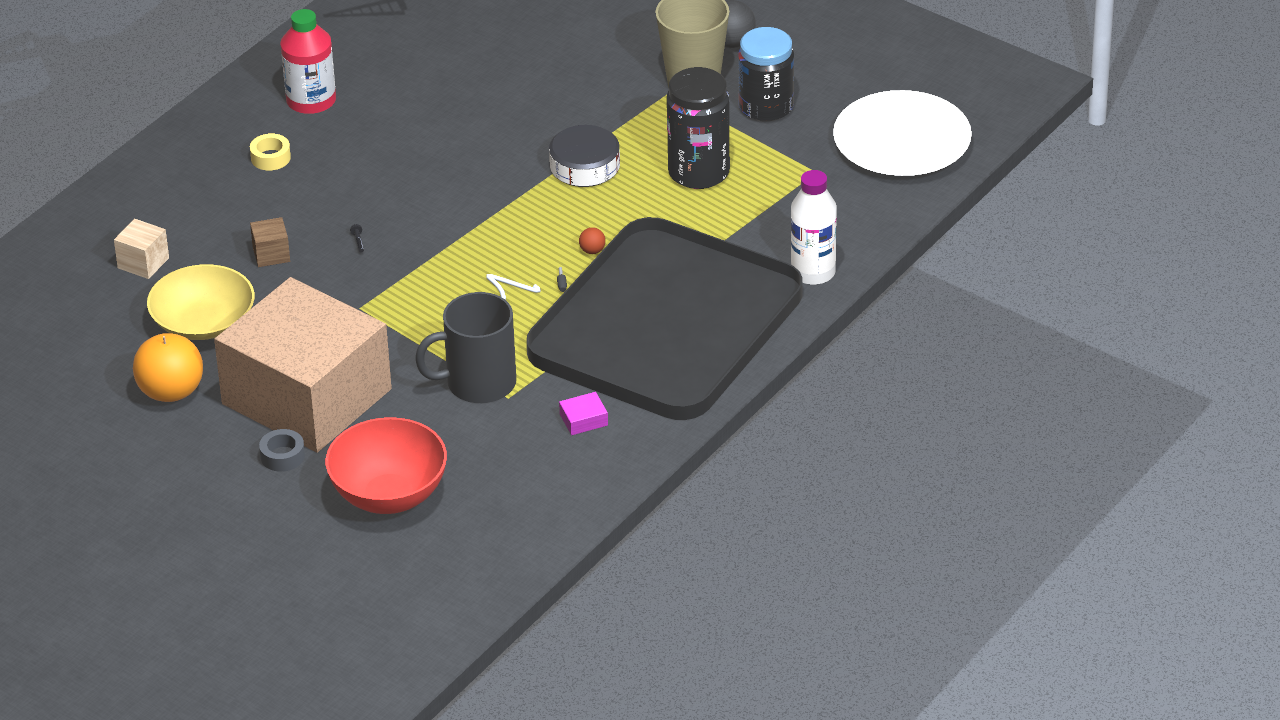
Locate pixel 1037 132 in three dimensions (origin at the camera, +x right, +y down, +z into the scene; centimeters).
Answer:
(48.5, -27.8, 501.0)

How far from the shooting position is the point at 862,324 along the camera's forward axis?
6.128 m

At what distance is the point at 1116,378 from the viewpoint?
6.025 metres

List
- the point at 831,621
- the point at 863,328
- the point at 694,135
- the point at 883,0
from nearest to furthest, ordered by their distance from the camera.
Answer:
the point at 694,135, the point at 883,0, the point at 831,621, the point at 863,328

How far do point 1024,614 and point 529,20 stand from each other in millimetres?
1130

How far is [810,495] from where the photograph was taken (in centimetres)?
585.1

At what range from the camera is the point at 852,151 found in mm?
4961

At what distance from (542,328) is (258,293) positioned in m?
0.344

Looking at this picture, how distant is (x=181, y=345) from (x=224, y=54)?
209.1 centimetres

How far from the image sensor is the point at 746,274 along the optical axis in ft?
15.774

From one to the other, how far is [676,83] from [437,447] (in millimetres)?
600

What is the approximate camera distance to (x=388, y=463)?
457.0cm

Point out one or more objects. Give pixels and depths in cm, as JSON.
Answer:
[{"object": "bowl", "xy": [200, 300], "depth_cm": 479.4}]

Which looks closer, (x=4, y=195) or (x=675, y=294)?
(x=675, y=294)

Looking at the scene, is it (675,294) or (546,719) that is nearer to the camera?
(675,294)

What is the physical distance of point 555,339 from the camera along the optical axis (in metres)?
4.728

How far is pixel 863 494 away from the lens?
5.850 meters

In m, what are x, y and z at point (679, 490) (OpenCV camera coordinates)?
(0.056, 0.187, 5.865)
